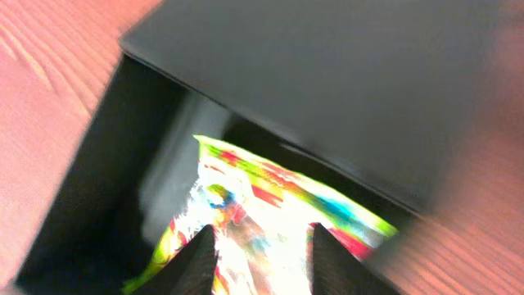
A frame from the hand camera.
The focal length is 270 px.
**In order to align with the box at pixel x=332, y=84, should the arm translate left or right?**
right

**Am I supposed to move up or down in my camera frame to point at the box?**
up

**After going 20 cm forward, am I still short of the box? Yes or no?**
no

